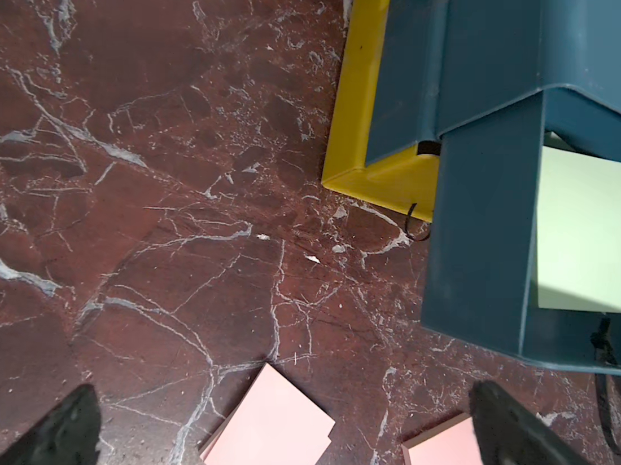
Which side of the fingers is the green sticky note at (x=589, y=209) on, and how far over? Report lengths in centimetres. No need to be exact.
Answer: Around 16 cm to the right.
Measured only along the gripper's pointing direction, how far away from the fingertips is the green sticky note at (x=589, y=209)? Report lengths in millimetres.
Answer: About 112 mm.
